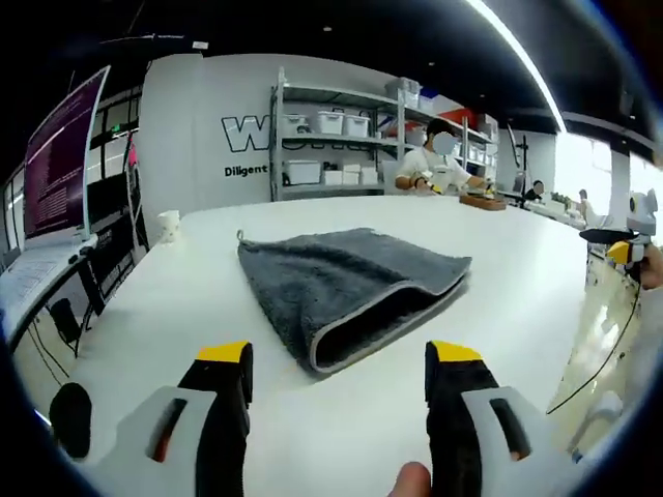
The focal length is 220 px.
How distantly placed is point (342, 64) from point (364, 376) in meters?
3.51

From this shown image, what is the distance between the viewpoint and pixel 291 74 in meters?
2.14

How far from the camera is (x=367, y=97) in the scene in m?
2.13

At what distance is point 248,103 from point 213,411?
2913 mm

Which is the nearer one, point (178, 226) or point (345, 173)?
point (178, 226)

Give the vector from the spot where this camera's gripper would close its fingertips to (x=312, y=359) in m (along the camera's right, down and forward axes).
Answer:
(-0.018, 0.048, 0.053)

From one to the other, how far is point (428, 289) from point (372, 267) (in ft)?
0.31

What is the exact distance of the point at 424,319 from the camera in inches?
10.19

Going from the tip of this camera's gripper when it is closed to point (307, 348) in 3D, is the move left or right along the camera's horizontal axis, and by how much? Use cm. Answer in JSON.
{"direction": "left", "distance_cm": 2.4}

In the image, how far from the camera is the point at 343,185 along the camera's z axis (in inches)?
99.24

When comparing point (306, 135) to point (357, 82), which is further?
point (357, 82)

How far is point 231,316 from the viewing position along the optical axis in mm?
259

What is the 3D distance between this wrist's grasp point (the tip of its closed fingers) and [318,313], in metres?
0.11

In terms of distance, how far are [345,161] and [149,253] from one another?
9.345ft

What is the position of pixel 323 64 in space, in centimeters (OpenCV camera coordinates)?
(-16.5, -255.0, 223.7)

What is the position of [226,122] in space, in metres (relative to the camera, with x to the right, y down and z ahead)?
(-1.294, -1.499, 2.052)

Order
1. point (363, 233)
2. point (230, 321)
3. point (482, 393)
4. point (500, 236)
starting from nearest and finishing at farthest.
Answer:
1. point (482, 393)
2. point (230, 321)
3. point (363, 233)
4. point (500, 236)

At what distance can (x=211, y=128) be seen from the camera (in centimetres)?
198.9

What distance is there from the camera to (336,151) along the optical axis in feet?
9.21

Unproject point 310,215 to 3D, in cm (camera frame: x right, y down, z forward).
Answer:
(-9.2, -12.1, 78.9)

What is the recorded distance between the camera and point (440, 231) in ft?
2.05

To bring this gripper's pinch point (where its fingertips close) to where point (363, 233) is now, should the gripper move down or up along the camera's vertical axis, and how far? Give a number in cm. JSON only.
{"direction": "up", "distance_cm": 8.9}

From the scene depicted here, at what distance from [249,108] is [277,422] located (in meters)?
2.89

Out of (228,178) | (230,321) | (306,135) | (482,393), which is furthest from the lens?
(228,178)

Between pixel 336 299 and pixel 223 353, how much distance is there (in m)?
0.18

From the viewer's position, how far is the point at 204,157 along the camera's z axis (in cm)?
207.4

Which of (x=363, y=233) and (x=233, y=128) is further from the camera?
(x=233, y=128)
